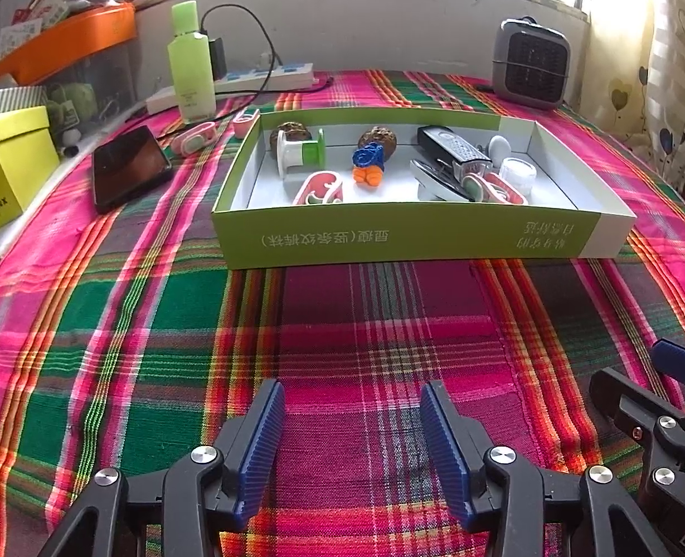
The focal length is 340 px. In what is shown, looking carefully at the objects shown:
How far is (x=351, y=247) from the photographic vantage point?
16.3 centimetres

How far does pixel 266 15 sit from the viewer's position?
0.487 meters

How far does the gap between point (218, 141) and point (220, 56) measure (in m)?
0.236

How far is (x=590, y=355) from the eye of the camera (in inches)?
5.09

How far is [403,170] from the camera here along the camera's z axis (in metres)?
0.238

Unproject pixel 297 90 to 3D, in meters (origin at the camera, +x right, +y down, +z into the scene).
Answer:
(-0.063, -0.263, 0.424)

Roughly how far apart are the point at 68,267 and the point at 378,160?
0.748 feet

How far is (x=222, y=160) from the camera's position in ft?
0.859

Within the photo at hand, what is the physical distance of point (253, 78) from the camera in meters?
0.407

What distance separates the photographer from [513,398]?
119 millimetres

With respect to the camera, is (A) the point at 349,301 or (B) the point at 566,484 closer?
(B) the point at 566,484

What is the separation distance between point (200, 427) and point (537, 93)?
1.789ft

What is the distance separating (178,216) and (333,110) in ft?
0.463

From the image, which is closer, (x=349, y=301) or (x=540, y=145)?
(x=349, y=301)

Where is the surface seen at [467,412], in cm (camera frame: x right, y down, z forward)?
(4.7, 5.0, 11.7)

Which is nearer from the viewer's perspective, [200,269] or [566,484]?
[566,484]

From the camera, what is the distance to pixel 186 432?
0.372 feet
